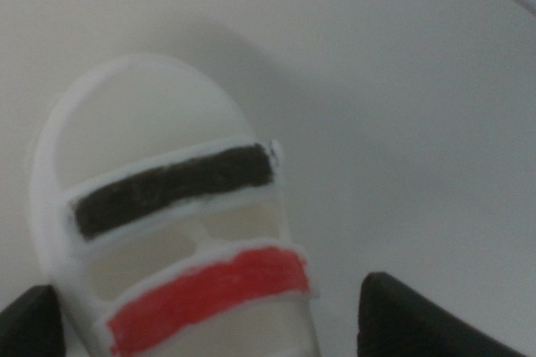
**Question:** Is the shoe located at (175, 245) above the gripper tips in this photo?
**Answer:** yes

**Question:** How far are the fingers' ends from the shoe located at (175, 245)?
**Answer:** 28 mm

